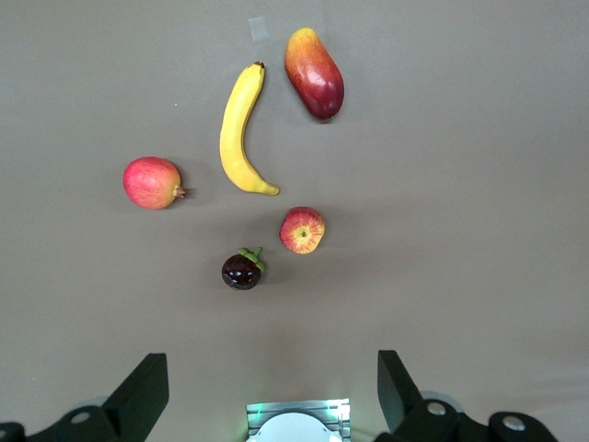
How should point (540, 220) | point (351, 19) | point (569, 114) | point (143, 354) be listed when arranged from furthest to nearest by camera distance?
point (143, 354)
point (540, 220)
point (569, 114)
point (351, 19)

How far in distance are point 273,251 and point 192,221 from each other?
0.462ft

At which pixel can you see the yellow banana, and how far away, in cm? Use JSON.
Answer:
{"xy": [242, 130], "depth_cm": 51.6}

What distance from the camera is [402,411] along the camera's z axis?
0.376ft

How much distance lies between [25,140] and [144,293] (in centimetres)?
30.0

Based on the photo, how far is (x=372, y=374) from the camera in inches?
26.06

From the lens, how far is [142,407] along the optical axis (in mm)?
126

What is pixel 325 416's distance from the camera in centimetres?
68.9

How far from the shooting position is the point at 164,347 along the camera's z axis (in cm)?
64.5

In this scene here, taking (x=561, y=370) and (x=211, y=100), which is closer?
(x=211, y=100)

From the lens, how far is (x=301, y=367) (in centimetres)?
65.7

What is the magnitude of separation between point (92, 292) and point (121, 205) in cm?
16.9

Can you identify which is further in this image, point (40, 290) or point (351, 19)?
point (40, 290)

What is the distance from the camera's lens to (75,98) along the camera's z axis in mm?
526

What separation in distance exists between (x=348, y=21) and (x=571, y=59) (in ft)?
1.08

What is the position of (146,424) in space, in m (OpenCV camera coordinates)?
(-0.054, 0.072, 0.128)

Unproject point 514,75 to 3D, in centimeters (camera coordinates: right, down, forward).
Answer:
(31.9, -22.0, 51.8)

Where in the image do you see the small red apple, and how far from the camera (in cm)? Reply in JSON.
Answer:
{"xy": [302, 230], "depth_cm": 51.9}

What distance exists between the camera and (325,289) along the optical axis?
2.012 feet
